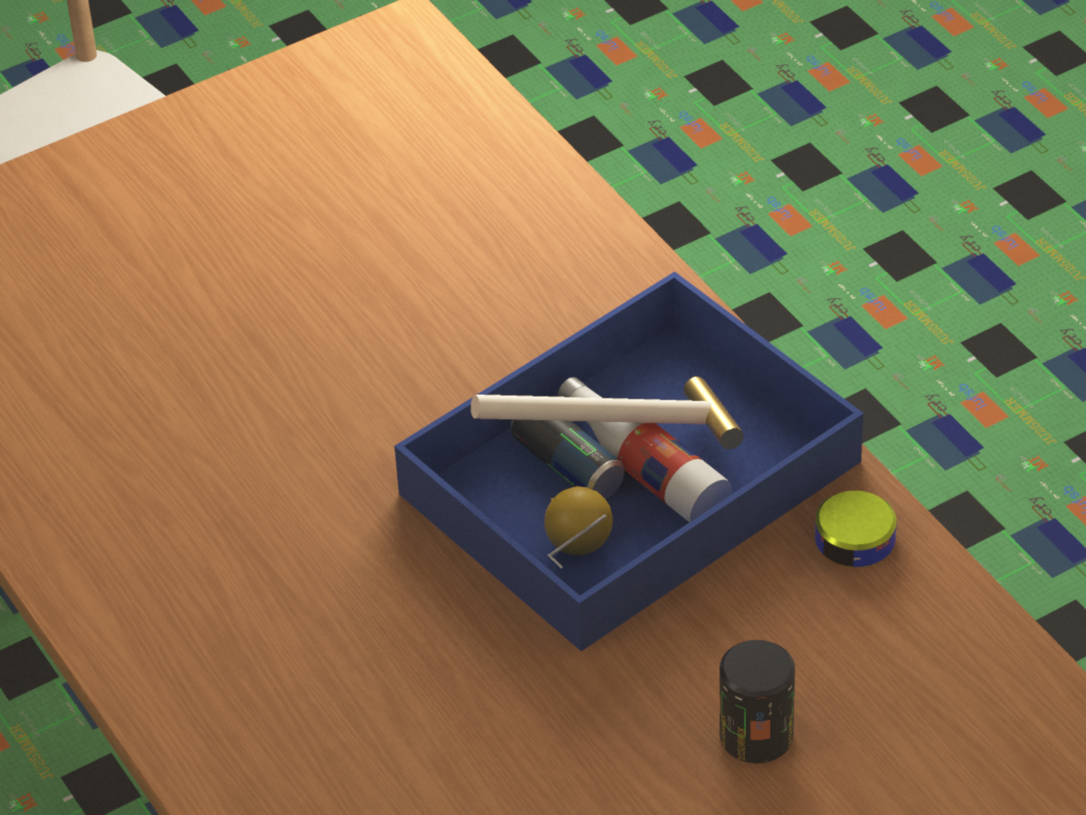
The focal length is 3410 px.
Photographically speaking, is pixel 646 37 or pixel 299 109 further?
pixel 646 37

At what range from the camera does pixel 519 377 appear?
3.69m

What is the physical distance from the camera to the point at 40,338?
152.13 inches

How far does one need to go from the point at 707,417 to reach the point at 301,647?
503mm

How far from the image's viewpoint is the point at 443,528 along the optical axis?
362.5 cm

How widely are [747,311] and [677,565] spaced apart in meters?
1.38

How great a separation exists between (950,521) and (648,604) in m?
1.12

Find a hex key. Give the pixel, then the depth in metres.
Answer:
[572, 540], 3.542 metres

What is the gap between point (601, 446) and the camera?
11.958 feet

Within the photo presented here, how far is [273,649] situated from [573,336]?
0.49 meters

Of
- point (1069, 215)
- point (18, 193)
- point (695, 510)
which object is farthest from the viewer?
point (1069, 215)

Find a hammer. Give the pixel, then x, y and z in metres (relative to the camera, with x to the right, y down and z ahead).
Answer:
(619, 410), at (0.081, 0.003, 3.614)

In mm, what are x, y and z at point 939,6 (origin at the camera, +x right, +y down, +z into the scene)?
(622, -628, 5351)

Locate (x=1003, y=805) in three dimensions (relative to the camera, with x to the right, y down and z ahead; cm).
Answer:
(45.2, 39.0, 334.9)

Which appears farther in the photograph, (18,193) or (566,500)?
(18,193)

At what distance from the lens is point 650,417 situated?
142.94 inches

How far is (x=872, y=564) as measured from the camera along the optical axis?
140.64 inches

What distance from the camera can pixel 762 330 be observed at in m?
4.85

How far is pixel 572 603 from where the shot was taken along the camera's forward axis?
3468 millimetres
